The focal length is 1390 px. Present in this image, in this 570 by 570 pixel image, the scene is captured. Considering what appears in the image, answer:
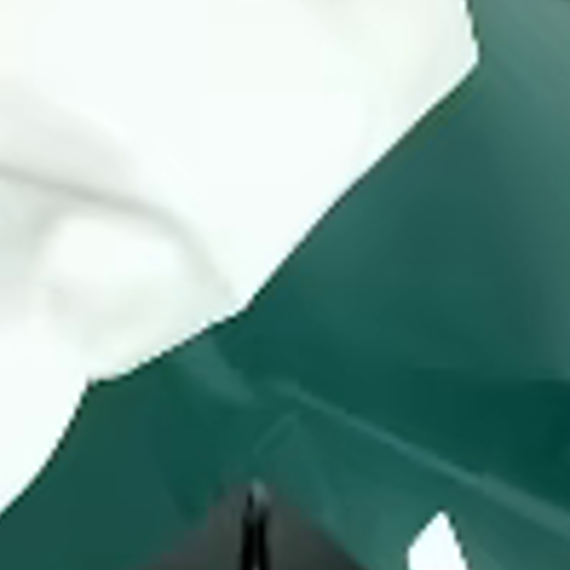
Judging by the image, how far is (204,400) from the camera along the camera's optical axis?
0.472m

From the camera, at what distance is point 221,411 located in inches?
18.81

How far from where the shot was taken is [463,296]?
56.1cm

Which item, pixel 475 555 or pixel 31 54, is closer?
pixel 31 54

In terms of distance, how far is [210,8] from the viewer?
454 mm

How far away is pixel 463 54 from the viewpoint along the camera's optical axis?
54.9 centimetres

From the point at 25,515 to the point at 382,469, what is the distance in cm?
16.0

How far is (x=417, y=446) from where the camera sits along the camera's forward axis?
0.547 meters

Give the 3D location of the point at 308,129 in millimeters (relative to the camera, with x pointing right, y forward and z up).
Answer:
(8, 494, 55)

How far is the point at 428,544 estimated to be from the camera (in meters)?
0.555

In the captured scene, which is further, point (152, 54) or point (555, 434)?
point (555, 434)

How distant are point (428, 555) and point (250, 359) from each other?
0.129 m

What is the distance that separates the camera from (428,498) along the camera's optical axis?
554mm

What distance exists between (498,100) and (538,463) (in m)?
0.158

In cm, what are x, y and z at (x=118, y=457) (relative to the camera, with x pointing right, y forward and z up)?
(-5.4, 44.8, -5.6)

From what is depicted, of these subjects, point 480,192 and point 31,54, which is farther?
point 480,192

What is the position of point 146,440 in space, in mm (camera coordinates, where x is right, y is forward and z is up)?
(-46, 456, -51)

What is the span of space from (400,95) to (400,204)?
42 millimetres

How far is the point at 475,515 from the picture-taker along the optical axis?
1.884ft

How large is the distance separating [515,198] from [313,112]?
0.123m

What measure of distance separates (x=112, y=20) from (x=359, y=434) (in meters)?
0.189
